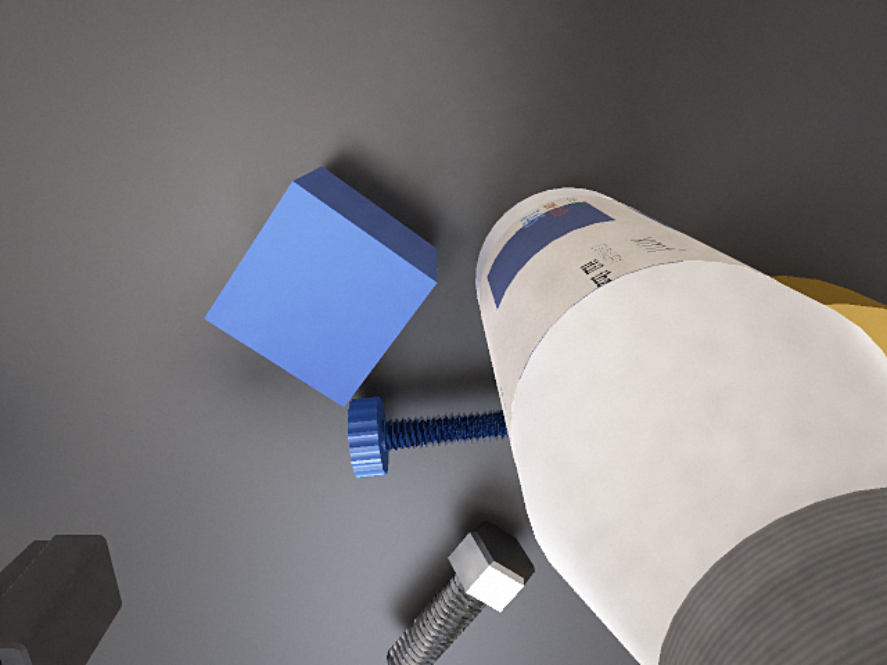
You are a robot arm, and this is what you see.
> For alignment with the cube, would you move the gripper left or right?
left
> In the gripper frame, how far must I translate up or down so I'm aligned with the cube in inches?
1.4 up
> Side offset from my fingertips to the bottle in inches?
1.1 right
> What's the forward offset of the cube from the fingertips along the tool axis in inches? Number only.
1.4
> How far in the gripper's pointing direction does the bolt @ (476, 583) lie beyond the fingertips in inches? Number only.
1.8
